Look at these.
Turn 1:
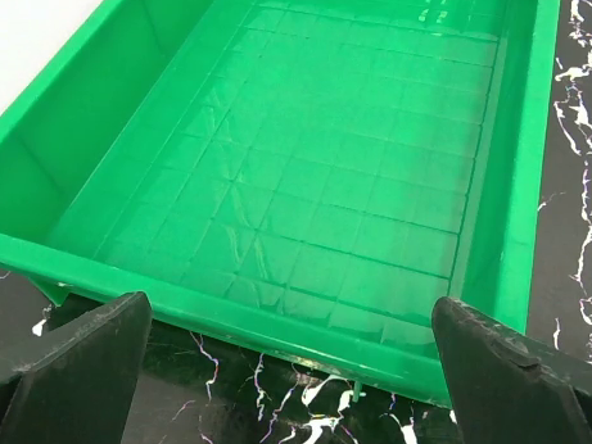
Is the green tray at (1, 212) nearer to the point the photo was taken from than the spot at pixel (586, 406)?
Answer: no
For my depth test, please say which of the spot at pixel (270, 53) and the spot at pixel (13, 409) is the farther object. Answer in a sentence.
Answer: The spot at pixel (270, 53) is farther.
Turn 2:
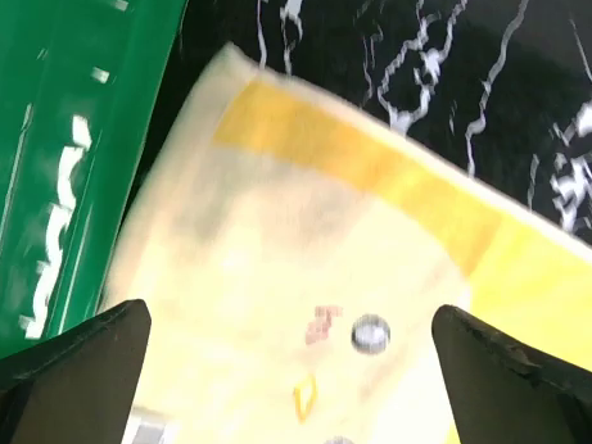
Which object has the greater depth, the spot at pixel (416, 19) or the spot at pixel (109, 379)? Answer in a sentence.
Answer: The spot at pixel (416, 19) is the farther one.
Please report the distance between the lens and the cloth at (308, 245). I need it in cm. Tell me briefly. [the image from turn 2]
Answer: Maybe 23.2 cm.
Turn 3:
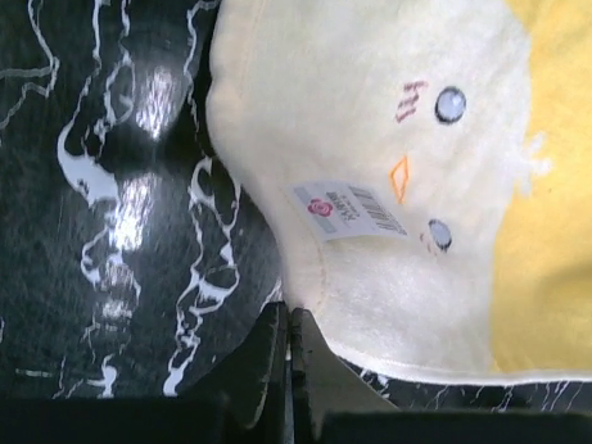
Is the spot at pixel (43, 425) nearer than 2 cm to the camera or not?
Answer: no
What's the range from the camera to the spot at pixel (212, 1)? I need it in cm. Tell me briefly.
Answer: Close to 19.9 cm.
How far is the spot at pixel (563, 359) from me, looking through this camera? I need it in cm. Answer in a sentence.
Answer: That's 35.2 cm.
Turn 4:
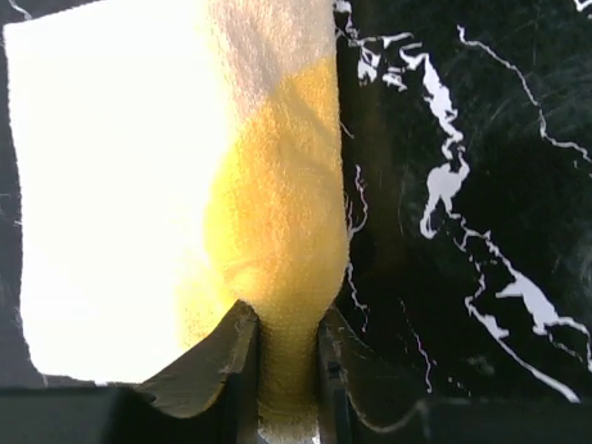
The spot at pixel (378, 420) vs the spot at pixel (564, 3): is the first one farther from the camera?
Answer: no
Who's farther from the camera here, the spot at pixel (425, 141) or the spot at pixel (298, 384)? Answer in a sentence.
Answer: My answer is the spot at pixel (425, 141).
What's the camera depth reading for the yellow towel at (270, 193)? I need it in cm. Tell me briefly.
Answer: Looks like 11.6 cm.
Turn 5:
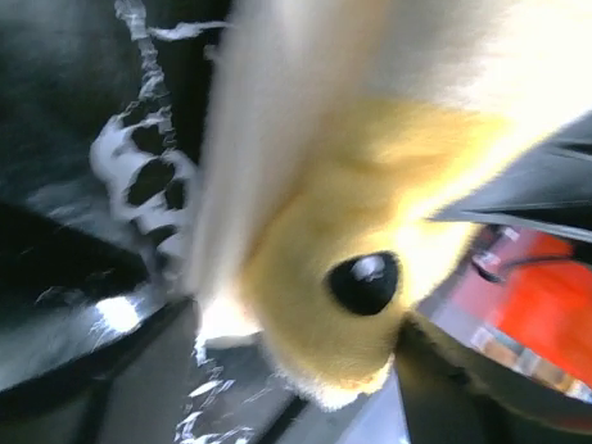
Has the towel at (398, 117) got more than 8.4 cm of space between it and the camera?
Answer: yes
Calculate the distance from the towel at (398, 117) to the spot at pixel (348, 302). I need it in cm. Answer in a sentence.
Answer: My estimate is 4.8 cm.
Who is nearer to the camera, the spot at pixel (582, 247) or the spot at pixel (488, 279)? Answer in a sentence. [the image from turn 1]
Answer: The spot at pixel (488, 279) is nearer the lens.
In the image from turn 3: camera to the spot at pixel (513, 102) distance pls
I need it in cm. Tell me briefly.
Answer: Close to 28.2 cm.
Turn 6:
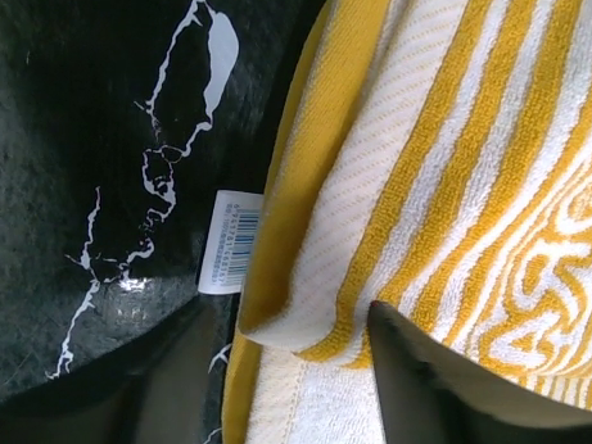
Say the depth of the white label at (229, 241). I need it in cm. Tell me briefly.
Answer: Somewhere near 16.2 cm.
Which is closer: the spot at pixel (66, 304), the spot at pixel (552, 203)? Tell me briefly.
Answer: Should be the spot at pixel (66, 304).
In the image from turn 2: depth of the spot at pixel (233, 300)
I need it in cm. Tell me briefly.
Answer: Roughly 23.3 cm from the viewpoint.
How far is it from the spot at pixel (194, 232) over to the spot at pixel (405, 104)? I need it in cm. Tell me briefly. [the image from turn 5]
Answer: Approximately 7.6 cm.
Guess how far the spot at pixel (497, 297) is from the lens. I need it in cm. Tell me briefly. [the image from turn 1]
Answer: 17.3 cm.
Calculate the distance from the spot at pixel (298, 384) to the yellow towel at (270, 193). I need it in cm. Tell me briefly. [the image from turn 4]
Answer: About 4.7 cm, straight-line.
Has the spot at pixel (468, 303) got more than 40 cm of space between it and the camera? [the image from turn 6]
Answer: no
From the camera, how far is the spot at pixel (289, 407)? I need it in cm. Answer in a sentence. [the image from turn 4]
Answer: That's 12.1 cm.
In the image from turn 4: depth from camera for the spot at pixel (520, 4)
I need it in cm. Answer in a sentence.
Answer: It's 12.9 cm away.
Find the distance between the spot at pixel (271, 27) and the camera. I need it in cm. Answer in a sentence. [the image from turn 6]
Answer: It's 14.1 cm away.
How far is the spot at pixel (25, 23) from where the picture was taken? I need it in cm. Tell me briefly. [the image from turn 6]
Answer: About 11.8 cm.
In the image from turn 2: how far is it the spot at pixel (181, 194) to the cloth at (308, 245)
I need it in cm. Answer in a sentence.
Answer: I get 6.2 cm.
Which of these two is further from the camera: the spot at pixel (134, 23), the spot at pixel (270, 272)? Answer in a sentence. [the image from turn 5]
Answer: The spot at pixel (270, 272) is further away.
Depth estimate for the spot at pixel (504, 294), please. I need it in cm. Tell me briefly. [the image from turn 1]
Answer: Maybe 17.2 cm.
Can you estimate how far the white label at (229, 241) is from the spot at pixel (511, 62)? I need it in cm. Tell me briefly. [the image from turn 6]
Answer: Roughly 10.1 cm.
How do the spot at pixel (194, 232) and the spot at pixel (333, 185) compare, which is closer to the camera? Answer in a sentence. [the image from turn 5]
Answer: The spot at pixel (333, 185) is closer.
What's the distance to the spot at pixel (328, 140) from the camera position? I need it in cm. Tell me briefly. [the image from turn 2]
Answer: Roughly 22.1 cm.
